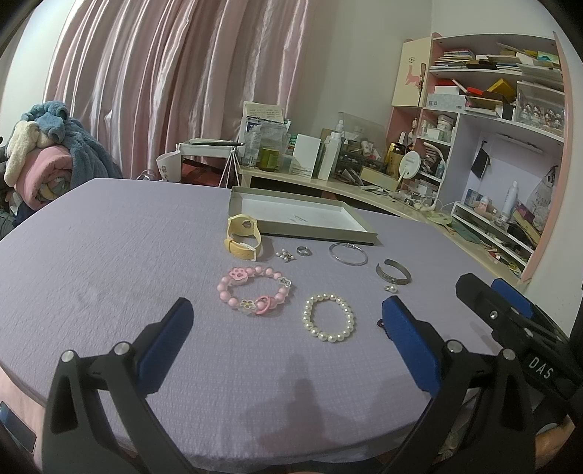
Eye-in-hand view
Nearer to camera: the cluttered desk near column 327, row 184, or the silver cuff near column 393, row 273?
The silver cuff

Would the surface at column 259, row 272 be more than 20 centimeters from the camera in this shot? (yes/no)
Yes

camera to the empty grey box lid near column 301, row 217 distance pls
About 50.9 centimeters

